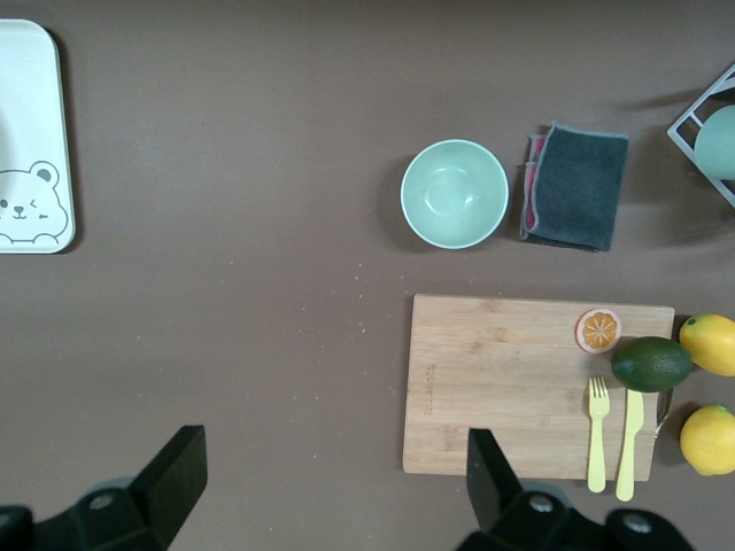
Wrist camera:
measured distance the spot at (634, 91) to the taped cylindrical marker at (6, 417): not found
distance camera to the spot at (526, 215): 20.8 inches
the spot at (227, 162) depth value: 21.1 inches
